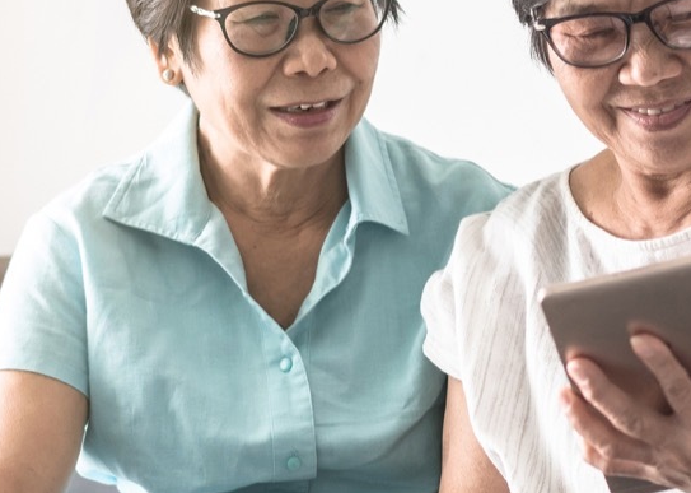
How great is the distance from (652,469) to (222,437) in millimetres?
596

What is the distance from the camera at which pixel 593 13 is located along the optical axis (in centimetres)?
136

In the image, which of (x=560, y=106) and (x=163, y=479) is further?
(x=560, y=106)

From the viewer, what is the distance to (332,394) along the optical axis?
164 centimetres

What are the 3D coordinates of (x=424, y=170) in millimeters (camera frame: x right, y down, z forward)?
(87, -84, 1778)

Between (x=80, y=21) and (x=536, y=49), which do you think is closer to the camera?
(x=536, y=49)

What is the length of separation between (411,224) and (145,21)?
35cm

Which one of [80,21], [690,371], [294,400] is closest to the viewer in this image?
[690,371]

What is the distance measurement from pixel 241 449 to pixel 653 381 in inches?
24.6

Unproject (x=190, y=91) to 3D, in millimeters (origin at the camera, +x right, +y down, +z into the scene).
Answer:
(-163, -163, 1714)

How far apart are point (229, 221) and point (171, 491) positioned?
290mm

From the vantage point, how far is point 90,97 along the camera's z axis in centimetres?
279

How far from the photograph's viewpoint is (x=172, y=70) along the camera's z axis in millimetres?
1730

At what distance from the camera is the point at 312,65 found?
1585 millimetres

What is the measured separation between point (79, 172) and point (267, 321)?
1256mm

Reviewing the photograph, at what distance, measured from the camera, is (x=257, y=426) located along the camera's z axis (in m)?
1.61

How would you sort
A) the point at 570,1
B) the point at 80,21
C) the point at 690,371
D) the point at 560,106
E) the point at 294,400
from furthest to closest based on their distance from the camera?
the point at 80,21 > the point at 560,106 > the point at 294,400 > the point at 570,1 > the point at 690,371

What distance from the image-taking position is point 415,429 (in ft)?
5.38

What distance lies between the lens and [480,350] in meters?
1.49

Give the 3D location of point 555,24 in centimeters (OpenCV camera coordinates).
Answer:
(18, -19, 139)

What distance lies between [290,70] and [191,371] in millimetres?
316

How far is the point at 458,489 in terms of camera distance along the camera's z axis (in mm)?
1519

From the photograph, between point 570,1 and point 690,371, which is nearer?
point 690,371
